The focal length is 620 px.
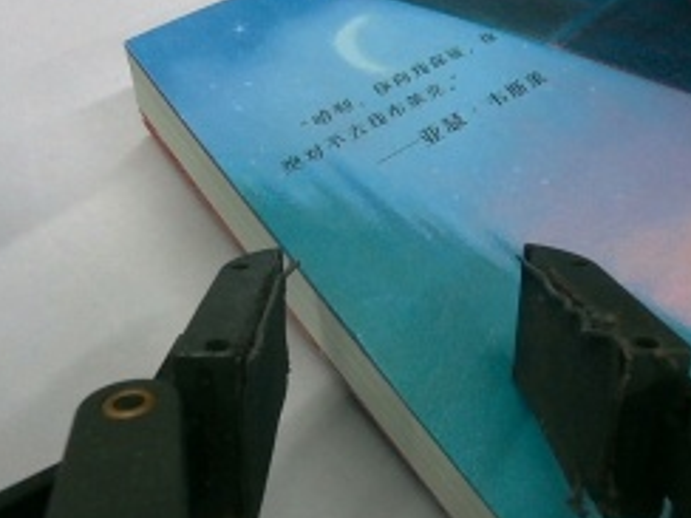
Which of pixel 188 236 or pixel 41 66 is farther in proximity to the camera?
pixel 41 66

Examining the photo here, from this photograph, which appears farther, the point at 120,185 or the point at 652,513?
the point at 120,185

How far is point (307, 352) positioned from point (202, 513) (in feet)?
0.228

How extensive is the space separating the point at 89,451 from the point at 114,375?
0.079 metres

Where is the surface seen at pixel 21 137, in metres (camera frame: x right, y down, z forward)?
(-0.089, -0.034, 0.169)

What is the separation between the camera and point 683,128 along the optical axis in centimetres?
14.5

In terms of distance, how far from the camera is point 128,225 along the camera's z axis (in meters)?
0.156

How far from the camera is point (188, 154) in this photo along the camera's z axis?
0.480 ft

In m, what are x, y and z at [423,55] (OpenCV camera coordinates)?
(0.019, -0.050, 0.151)

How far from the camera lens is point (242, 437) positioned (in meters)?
0.070

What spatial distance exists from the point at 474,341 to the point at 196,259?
7.5 cm

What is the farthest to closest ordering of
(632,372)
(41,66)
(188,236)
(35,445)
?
(41,66) > (188,236) > (35,445) > (632,372)

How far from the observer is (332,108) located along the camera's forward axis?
0.139 m

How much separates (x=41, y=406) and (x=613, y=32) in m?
0.168

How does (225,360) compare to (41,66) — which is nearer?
(225,360)

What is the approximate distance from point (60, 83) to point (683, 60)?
17.6 centimetres

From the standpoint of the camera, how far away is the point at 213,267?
0.152 metres

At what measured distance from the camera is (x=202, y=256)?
0.154 metres

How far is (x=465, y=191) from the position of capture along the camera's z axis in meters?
0.129

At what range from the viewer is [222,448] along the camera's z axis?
0.232ft

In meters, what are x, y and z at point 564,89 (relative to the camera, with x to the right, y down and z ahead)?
(0.054, -0.042, 0.149)

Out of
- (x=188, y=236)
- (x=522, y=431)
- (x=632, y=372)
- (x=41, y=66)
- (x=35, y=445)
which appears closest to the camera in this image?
(x=632, y=372)

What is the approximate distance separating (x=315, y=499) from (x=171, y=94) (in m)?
0.093
